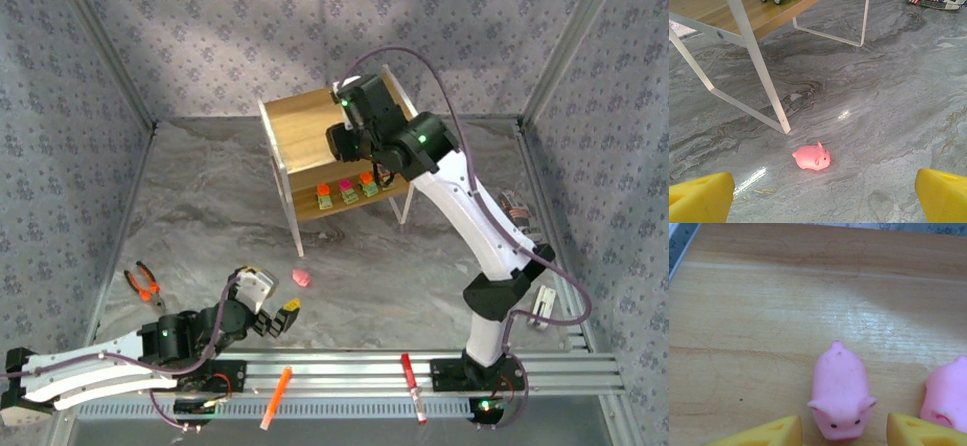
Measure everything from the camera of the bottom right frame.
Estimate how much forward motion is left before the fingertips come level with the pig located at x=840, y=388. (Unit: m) 0.014 meters.
